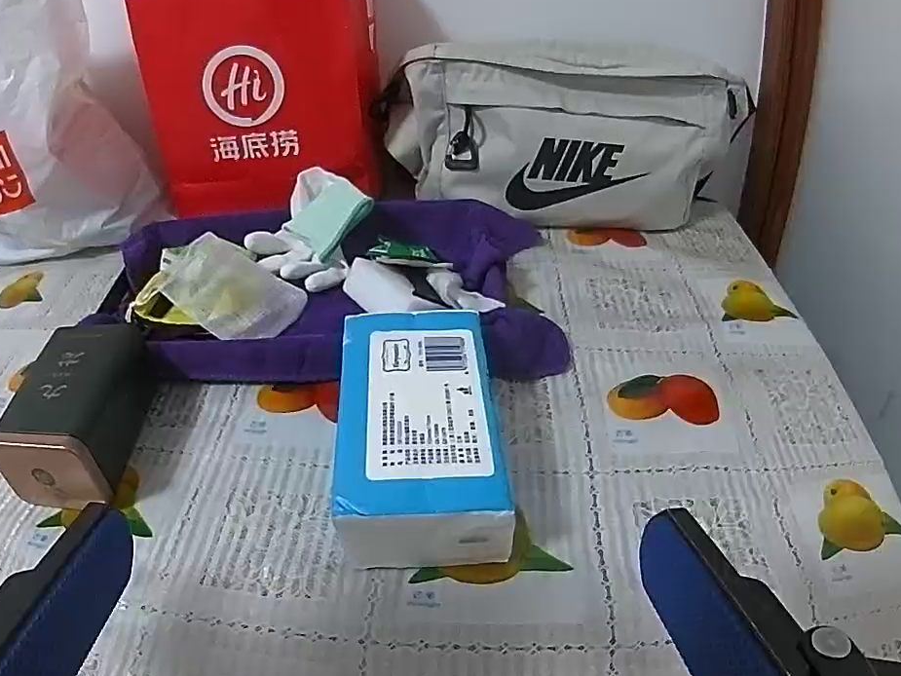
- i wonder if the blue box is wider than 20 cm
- no
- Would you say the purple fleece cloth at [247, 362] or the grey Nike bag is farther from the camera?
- the grey Nike bag
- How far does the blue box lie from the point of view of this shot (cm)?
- 28.6 cm
